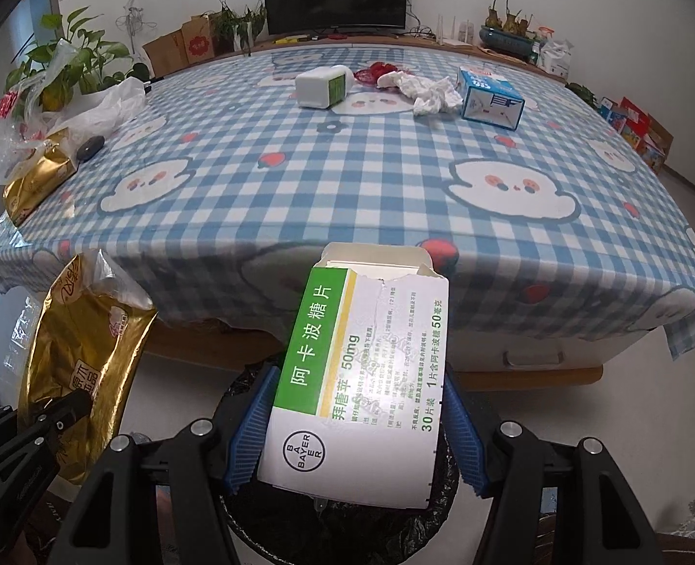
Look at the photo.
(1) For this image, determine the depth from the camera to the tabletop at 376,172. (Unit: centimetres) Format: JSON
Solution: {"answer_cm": 21}
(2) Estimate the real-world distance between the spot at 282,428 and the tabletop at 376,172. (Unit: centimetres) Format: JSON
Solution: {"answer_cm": 18}
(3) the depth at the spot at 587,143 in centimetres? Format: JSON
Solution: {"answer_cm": 28}
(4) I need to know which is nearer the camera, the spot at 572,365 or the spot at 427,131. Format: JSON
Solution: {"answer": "spot at 427,131"}
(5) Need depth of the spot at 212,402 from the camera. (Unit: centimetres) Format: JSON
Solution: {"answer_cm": 56}
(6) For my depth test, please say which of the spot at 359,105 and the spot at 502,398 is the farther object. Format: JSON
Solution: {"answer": "spot at 502,398"}
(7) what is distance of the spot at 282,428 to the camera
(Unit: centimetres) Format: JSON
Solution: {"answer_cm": 9}
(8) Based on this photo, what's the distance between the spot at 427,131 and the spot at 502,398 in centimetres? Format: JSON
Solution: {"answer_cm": 54}
